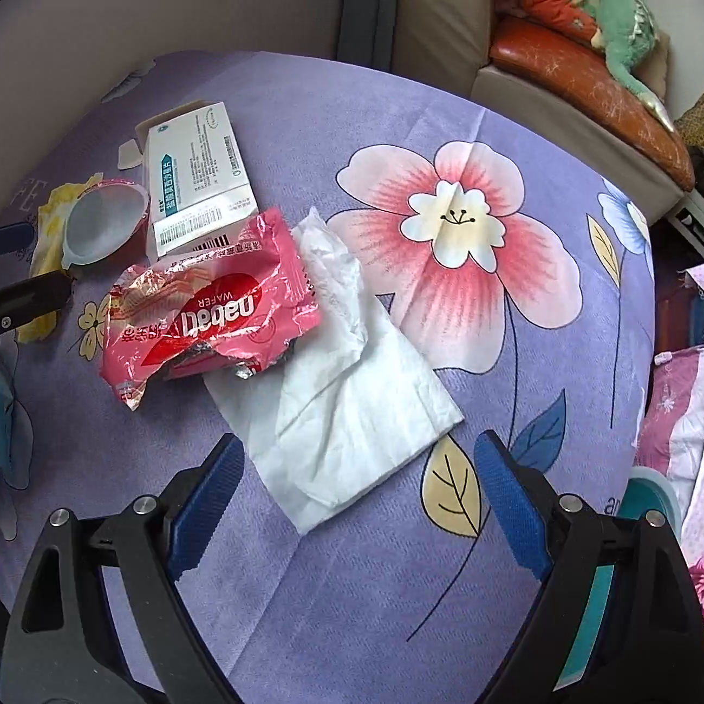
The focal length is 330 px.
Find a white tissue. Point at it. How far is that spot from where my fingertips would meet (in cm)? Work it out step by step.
Where the fingertips would meet: at (362, 440), depth ≈ 12.9 cm
White tissue: at (326, 424), depth ≈ 13.7 cm
Ahead = object depth - fingertip depth = 13.7 - 12.9 = 0.8 cm
Right of the fingertips ≈ -1.5 cm
Down from the fingertips ≈ -0.5 cm
Total distance = √(ahead² + right² + down²) = √(0.8² + (-1.5)² + (-0.5)²) = 1.8 cm
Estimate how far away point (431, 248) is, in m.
0.17
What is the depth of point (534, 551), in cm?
6.3
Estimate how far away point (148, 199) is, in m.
0.15
